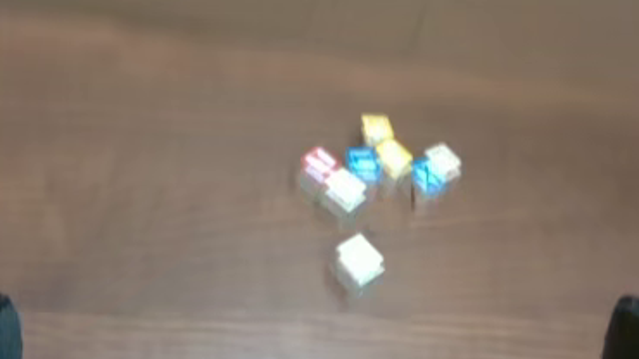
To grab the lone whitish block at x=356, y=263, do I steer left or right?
right

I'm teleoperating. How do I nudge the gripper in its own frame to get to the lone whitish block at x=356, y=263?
right: 44 mm / down: 227 mm / forward: 289 mm

